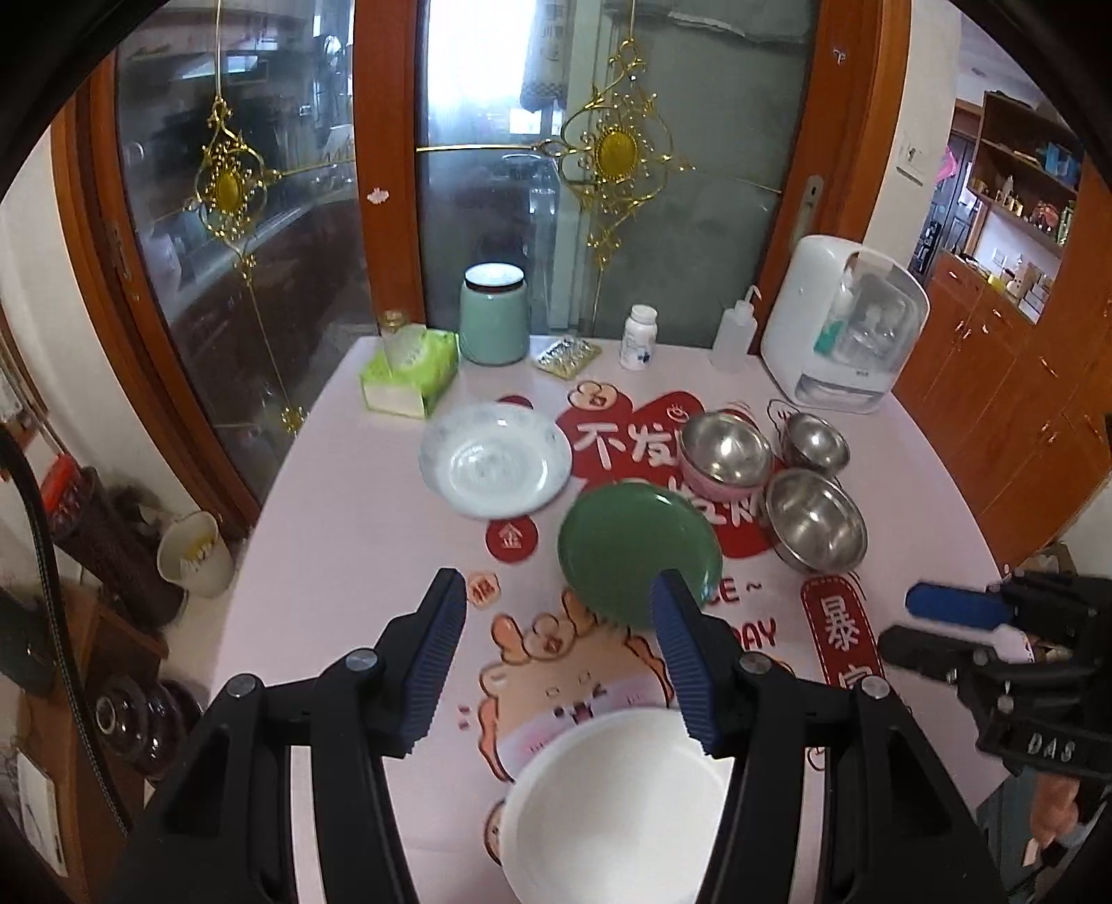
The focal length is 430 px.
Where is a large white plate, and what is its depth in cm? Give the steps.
Location: (495, 459)
Opposite edges: (419, 461), (571, 461)
Apparent size = 571 - 419 = 152 px
Physical size ≈ 17.6 cm
Distance from the camera = focal length × physical size / apparent size = 430 × 17.6 / 152 = 49.8 cm
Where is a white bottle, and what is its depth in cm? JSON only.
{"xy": [639, 343], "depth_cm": 62.6}
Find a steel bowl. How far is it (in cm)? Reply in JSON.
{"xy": [812, 526], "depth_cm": 47.8}
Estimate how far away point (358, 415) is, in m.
0.55
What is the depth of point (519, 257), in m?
0.65
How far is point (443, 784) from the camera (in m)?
0.28
